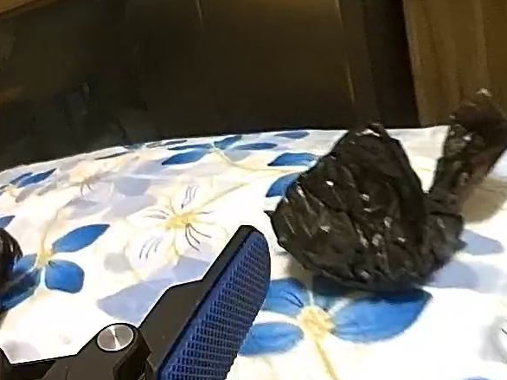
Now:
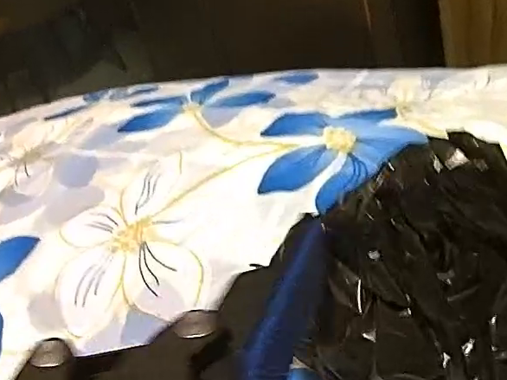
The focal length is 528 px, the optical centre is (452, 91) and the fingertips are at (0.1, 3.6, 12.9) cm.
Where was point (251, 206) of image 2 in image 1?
[260, 203]
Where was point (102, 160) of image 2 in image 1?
[153, 180]
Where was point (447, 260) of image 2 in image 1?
[364, 188]
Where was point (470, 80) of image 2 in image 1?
[420, 134]
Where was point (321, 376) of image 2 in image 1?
[299, 279]
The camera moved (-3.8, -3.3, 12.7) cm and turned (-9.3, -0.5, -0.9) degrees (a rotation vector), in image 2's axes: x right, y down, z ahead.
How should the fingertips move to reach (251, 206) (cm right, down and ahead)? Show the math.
In image 1: (260, 203)
Lens distortion: noticeable, but triangulation still works here
Corrected for the turn = (260, 203) rotated by (9.3, 0.5, 0.9) degrees = (268, 113)
Disparity in y = 113 - 206 = -93 px
Pixels from centre = 113 - 91 = 22 px
Depth = (focal length * move down - pixels from centre * move ahead) / disparity = (528 * (-3.3) - 22 * 12.7) / (-93) = (-1742.4 - 279.4) / (-93) = -2021.8 / (-93) = 21.7 cm
Right of the camera ~ -8.9 cm
Down from the camera ~ 5.1 cm
From the fingertips = (right, down, depth) - fingertips = (-8.9, 5.1, 21.7) - (0.1, 3.6, 12.9) = (-9.0, 1.5, 8.8) cm
Between the fingers? no
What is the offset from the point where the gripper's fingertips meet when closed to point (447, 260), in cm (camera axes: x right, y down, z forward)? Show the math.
In image 1: (364, 188)
Lens distortion: small
Corrected for the turn = (364, 188) rotated by (9.3, 0.5, 0.9) degrees = (369, 100)
Disparity in y = 100 - 260 = -160 px
Pixels from centre = 100 - 91 = 9 px
Depth = (focal length * move down - pixels from centre * move ahead) / disparity = (528 * (-3.3) - 9 * 12.7) / (-160) = (-1742.4 - 114.3) / (-160) = -1856.7 / (-160) = 11.6 cm
Right of the camera = (x - centre x) * depth / focal length = (447 - 452) * 11.6 / 528 = -0.1 cm
Down from the camera = (y - centre y) * depth / focal length = (260 - 91) * 11.6 / 528 = 3.7 cm
From the fingertips = (right, down, depth) - fingertips = (-0.1, 3.7, 11.6) - (0.1, 3.6, 12.9) = (-0.2, 0.1, -1.3) cm
Between the fingers? yes
